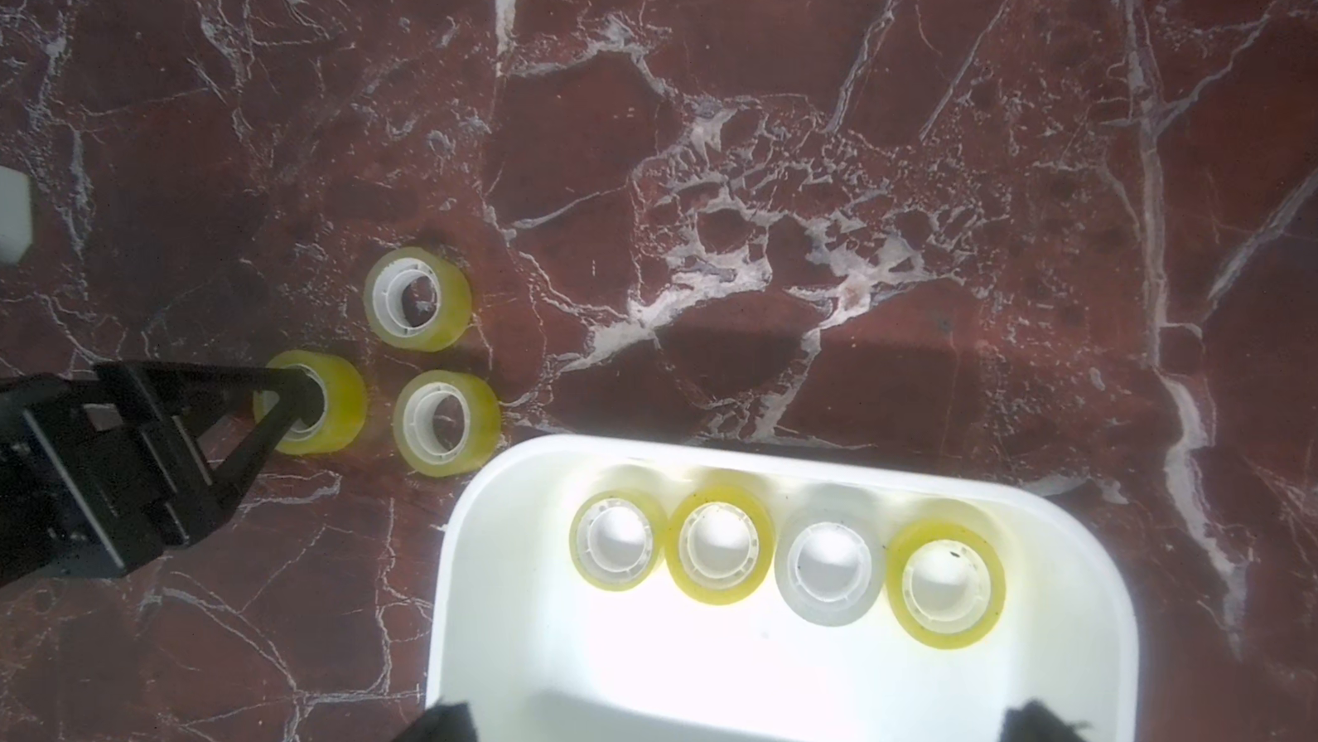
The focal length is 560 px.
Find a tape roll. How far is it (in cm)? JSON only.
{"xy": [407, 264], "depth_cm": 27.2}
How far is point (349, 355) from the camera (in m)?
0.291
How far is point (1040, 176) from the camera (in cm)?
24.8
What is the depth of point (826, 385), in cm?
26.0
